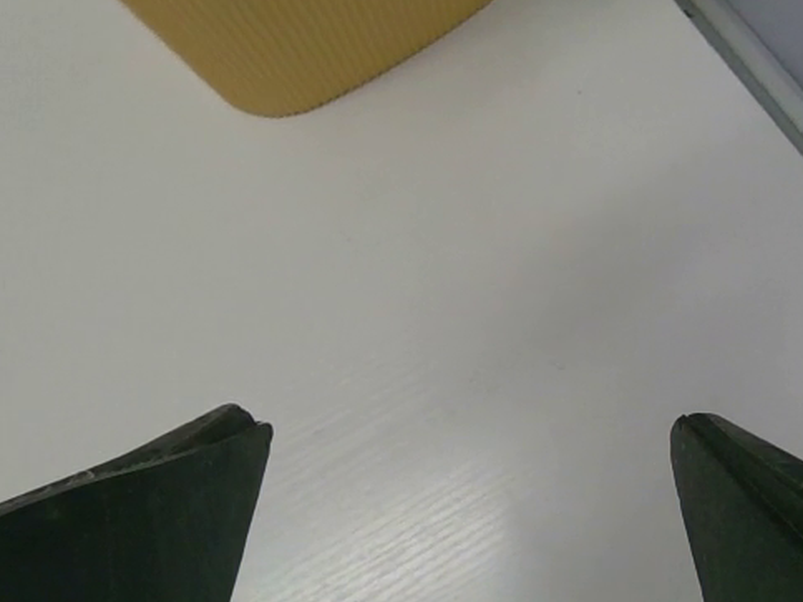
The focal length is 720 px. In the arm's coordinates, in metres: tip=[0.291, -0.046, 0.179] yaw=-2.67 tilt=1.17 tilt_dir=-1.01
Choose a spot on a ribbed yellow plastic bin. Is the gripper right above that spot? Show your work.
Ribbed yellow plastic bin: at (296, 20)
Spot straight below the gripper: (549, 492)
Gap right in the picture ≈ -0.103 m
Gap up in the picture ≈ 0.207 m
Picture right, in the arm's axes = (cos(yaw), sin(yaw)) = (cos(-2.67), sin(-2.67)) = (-0.891, -0.454)
Picture up, in the arm's axes = (-sin(yaw), cos(yaw)) = (0.454, -0.891)
Move = gap right * picture right + gap up * picture up = -0.103 * (-0.891, -0.454) + 0.207 * (0.454, -0.891) = (0.186, -0.138) m
New position = tip + move = (0.291, -0.046) + (0.186, -0.138) = (0.477, -0.184) m
Length of the move = sqrt(0.186^2 + (-0.138)^2) = 0.232 m
Lined up (within 0.02 m)? 0.232 >= 0.02, so no
